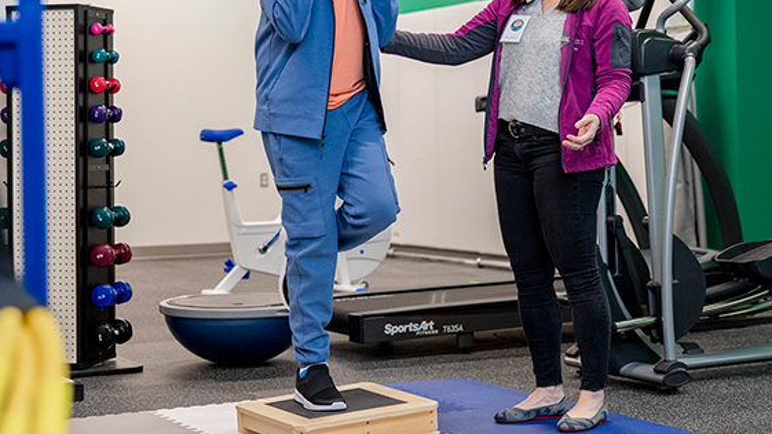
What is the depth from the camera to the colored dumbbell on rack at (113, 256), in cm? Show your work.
Edges: (89, 258), (132, 251)
Physical span across the line of sight ≈ 15.3 cm
Span in the image = √((132 - 89)² + (258 - 251)²) = 44 px
Focal length ≈ 1130 px
Depth = focal length × physical span / span in the image = 1130 × 15.3 / 44 = 392.9 cm
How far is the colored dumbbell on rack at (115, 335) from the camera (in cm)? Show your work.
Edges: (93, 338), (132, 327)
Physical span across the line of sight ≈ 14.7 cm
Span in the image = √((132 - 93)² + (338 - 327)²) = 41 px
Depth = focal length × physical span / span in the image = 1130 × 14.7 / 41 = 405.1 cm
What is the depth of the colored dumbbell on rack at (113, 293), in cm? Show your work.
Edges: (90, 299), (132, 290)
Physical span across the line of sight ≈ 15.3 cm
Span in the image = √((132 - 90)² + (299 - 290)²) = 43 px
Depth = focal length × physical span / span in the image = 1130 × 15.3 / 43 = 402.1 cm
